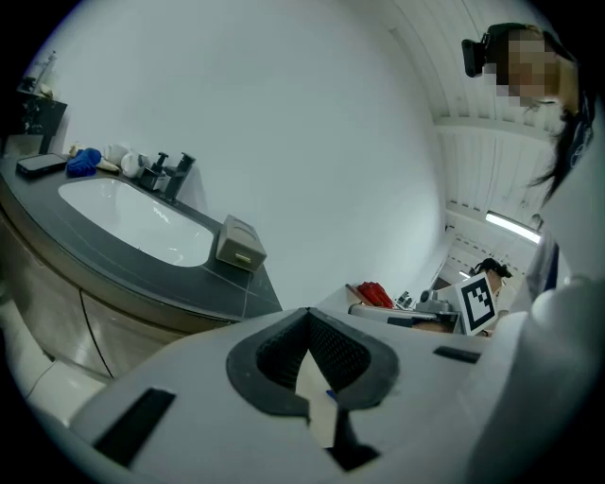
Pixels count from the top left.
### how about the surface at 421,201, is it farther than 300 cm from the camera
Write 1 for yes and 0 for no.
0

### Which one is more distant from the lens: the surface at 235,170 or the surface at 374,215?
the surface at 374,215

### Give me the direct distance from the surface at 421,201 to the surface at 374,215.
approximately 86.9 cm

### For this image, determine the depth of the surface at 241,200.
approximately 57.6 cm

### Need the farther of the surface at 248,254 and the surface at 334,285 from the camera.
the surface at 334,285

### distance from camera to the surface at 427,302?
approximately 16.2 cm

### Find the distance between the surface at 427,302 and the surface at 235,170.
approximately 69.3 cm

